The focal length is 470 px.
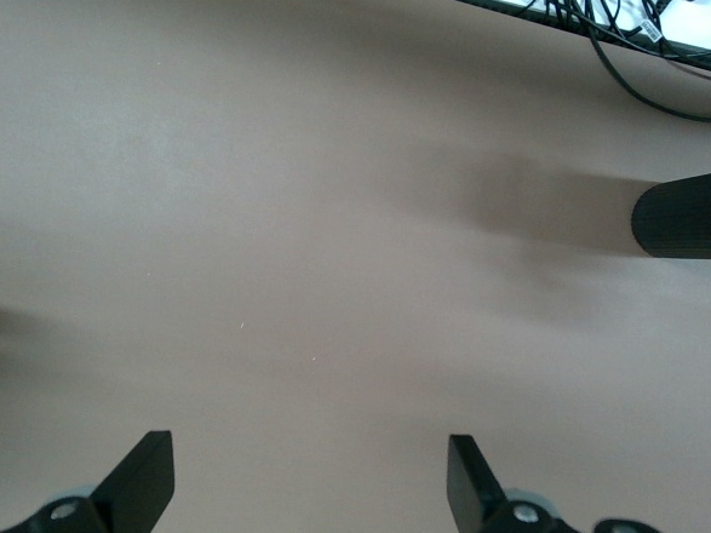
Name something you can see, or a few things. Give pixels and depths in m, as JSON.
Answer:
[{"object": "table", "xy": [307, 483], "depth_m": 0.591}]

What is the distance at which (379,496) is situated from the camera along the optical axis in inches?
23.52

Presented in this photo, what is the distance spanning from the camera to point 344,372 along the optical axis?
1.935ft

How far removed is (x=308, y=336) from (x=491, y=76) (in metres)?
0.395

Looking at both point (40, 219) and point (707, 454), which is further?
point (707, 454)

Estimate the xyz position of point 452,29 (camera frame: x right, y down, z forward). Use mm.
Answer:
(119, -292, 584)

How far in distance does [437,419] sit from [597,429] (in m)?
0.212

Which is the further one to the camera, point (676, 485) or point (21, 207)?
point (676, 485)

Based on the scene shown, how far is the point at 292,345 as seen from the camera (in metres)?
0.585

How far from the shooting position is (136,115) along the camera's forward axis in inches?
22.25

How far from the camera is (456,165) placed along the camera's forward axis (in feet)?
1.934

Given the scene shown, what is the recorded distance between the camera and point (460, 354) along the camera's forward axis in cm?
59.7

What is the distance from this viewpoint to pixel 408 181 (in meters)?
0.587

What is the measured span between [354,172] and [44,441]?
0.514m

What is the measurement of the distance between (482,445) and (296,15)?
1.929 feet

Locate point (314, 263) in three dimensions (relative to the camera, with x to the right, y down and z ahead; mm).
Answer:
(-51, -3, 583)

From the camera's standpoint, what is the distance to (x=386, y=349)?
59.2 cm

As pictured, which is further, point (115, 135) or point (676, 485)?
point (676, 485)
